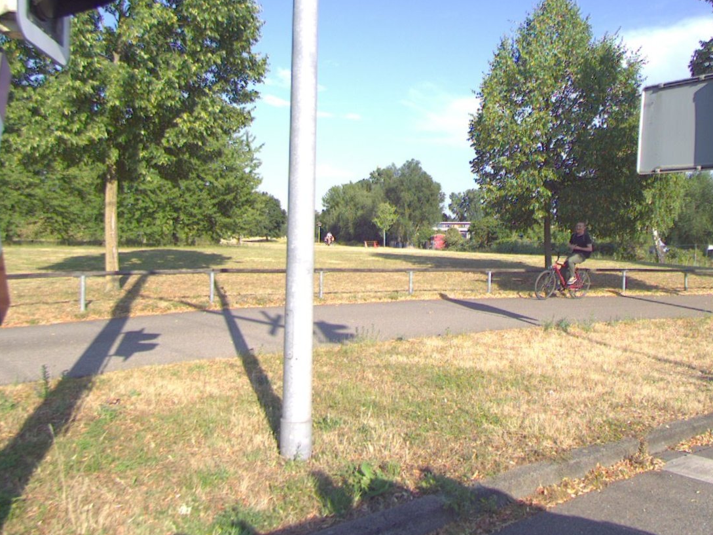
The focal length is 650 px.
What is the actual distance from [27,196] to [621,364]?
39.8 m

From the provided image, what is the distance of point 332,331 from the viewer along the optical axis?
9922mm

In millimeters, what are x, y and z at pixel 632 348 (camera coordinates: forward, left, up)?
(9062, -3873, -1086)

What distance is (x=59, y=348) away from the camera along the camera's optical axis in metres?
8.36

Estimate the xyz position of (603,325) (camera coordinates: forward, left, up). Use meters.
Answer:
(11.09, -4.25, -0.95)

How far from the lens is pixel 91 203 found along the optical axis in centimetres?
3886

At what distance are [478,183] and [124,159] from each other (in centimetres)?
1079

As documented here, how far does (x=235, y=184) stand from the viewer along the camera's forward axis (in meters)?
39.7

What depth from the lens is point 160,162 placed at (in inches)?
513

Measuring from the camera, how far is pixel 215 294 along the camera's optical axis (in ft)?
45.6

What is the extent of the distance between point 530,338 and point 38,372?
6567 mm

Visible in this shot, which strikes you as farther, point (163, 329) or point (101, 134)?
point (101, 134)

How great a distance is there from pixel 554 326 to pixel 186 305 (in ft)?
21.2

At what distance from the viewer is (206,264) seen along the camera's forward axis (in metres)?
22.0

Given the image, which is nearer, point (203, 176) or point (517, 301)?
point (517, 301)

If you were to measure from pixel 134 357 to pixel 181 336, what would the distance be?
152 centimetres

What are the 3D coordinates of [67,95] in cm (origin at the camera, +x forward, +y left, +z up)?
(1132, 503, 287)

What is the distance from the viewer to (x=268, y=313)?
11670 mm

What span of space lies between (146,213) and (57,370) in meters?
32.4

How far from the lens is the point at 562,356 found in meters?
8.17

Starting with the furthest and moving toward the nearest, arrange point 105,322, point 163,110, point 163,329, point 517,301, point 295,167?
point 517,301
point 163,110
point 105,322
point 163,329
point 295,167

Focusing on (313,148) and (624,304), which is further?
(624,304)

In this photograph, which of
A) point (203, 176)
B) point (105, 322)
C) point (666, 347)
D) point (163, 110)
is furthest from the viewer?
point (203, 176)
